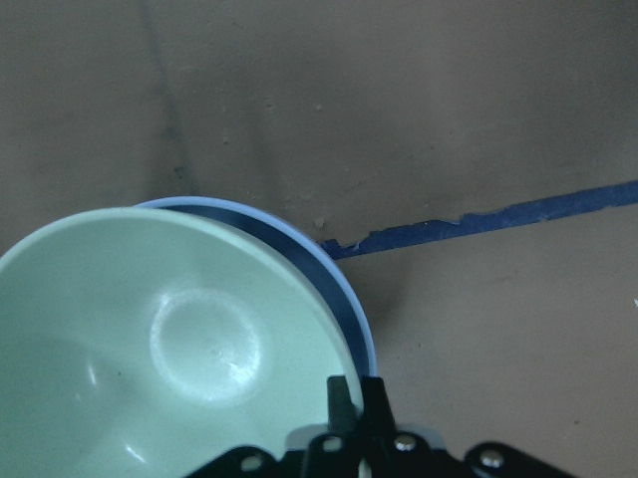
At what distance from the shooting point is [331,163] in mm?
211

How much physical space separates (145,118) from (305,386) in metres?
0.143

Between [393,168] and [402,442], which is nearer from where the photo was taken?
[402,442]

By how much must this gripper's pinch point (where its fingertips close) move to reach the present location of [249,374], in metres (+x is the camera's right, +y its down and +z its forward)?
(-0.043, 0.000, 0.039)

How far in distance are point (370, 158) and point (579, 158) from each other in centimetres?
9.0

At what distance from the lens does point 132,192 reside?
0.226m

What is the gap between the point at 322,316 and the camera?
0.472 ft

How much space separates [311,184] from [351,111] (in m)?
0.038

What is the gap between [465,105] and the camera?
0.199 meters

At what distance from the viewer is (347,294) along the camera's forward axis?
192 millimetres

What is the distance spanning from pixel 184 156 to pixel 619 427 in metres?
0.247

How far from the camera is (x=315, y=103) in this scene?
0.206 metres

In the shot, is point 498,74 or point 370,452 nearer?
point 370,452

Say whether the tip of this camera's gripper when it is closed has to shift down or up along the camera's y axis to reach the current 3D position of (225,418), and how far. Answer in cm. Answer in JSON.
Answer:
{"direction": "down", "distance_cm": 2.0}

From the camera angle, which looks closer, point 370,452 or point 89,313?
point 370,452

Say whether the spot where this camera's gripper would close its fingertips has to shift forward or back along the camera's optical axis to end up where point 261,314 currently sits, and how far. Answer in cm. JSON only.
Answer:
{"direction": "forward", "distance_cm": 2.5}

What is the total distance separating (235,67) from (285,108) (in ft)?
0.094

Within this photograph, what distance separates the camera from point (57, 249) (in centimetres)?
15.0

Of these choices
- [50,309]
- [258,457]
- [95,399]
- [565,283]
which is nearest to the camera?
[258,457]

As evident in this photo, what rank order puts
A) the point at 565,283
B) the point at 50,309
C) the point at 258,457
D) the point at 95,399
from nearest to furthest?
the point at 258,457 < the point at 50,309 < the point at 95,399 < the point at 565,283

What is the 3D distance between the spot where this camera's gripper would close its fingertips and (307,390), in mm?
27

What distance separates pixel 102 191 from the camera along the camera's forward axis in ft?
0.748

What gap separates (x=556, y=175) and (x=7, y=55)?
0.856 feet

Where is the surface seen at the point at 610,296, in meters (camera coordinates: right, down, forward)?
(0.130, 0.028, 0.209)

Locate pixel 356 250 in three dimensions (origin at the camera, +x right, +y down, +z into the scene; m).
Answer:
(0.015, 0.007, 0.218)

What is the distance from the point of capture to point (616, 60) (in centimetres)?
18.8

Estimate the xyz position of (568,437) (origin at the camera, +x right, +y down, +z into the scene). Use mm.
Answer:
(120, 100, 227)
